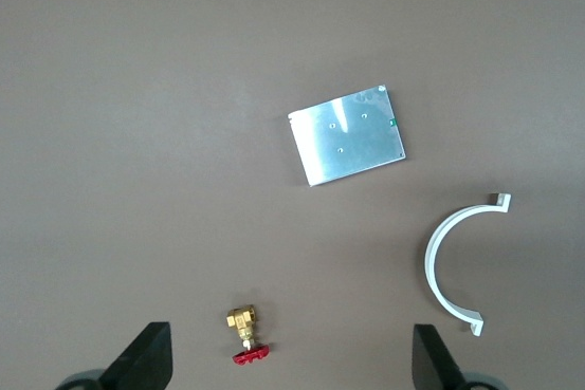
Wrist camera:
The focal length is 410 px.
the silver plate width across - 129 mm
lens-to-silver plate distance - 528 mm
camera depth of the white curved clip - 557 mm
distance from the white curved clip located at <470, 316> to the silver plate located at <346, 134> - 300 mm
